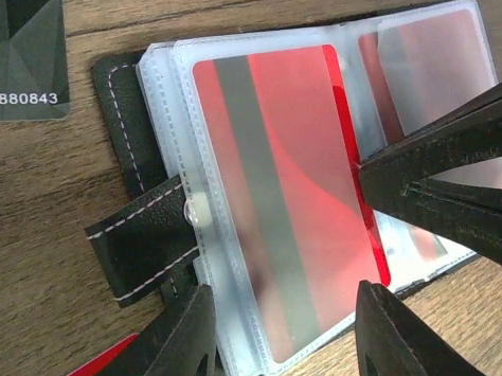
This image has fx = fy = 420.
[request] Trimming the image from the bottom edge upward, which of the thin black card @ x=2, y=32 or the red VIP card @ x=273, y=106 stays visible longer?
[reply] The thin black card
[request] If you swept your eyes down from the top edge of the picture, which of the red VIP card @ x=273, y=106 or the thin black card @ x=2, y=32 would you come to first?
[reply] The thin black card
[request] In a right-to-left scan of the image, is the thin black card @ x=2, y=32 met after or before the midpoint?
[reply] After
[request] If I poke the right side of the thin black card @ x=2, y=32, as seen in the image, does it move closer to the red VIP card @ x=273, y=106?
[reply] No
